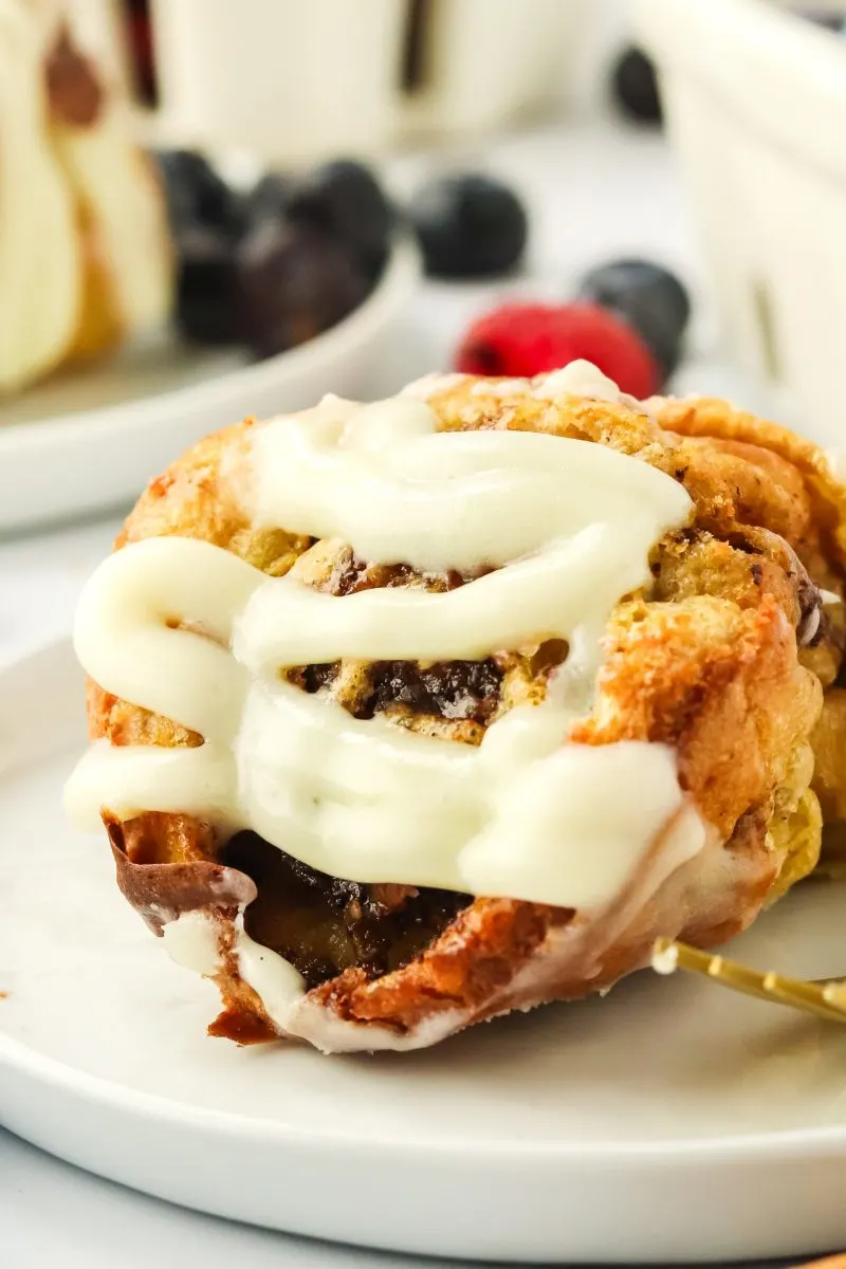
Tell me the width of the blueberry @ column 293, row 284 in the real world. Around 0.6 inches across.
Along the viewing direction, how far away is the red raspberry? It's 11.7 inches away.
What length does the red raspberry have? 0.8 inches or so.
